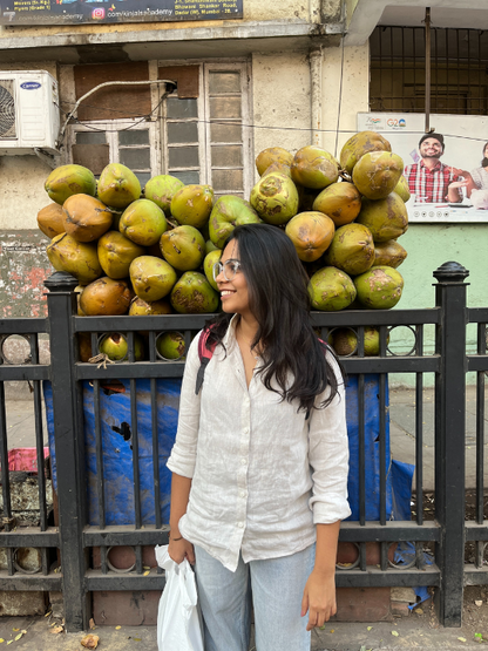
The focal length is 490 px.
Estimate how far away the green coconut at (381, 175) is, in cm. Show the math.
Opposite edges: (352, 173), (402, 173)
Actual size ≈ 20.8 cm
Apparent size = 402 - 352 = 50 px
Distance from the camera = focal length * actual size / apparent size = 490 * 20.8 / 50 = 203.8 cm
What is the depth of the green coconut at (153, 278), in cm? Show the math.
Opposite edges: (129, 278), (177, 278)
Actual size ≈ 20.1 cm
Apparent size = 177 - 129 = 48 px
Distance from the camera = focal length * actual size / apparent size = 490 * 20.1 / 48 = 205.2 cm
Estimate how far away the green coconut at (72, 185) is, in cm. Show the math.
Opposite edges: (44, 184), (96, 184)
Actual size ≈ 24.3 cm
Apparent size = 96 - 44 = 52 px
Distance from the camera = focal length * actual size / apparent size = 490 * 24.3 / 52 = 229.0 cm
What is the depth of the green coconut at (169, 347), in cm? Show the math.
Opposite edges: (156, 345), (185, 345)
Actual size ≈ 13.4 cm
Apparent size = 185 - 156 = 29 px
Distance from the camera = focal length * actual size / apparent size = 490 * 13.4 / 29 = 226.4 cm
